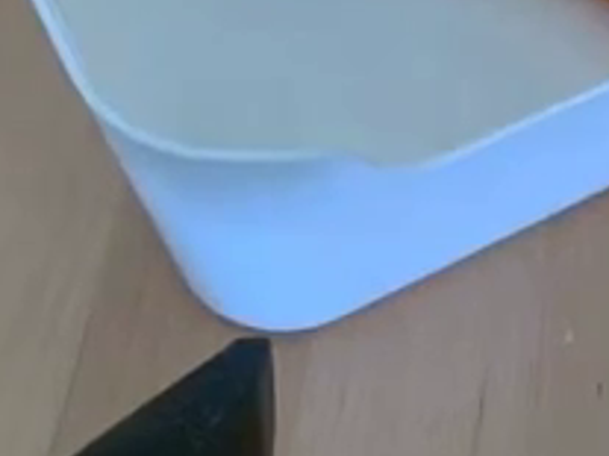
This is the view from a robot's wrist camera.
Q1. What is the distance between the camera and point (392, 328) (metres)? Roughly is fine.
A1. Approx. 0.20 metres

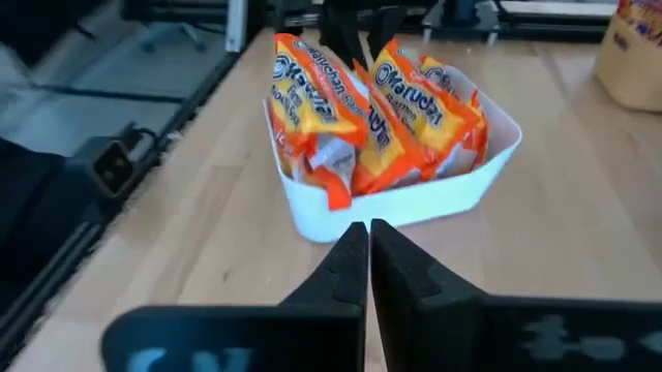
Q2. What is the distance between the camera and point (354, 241) (metres)? Roughly is fine.
A2. Approx. 0.09 metres

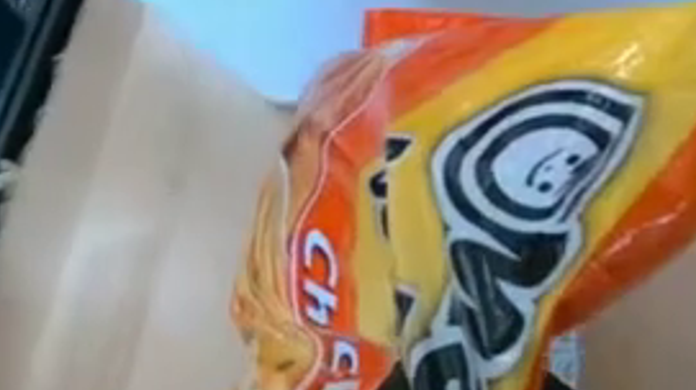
Q3. What is the distance between the camera and point (224, 322) (metres)? Roughly is fine.
A3. Approx. 0.23 metres

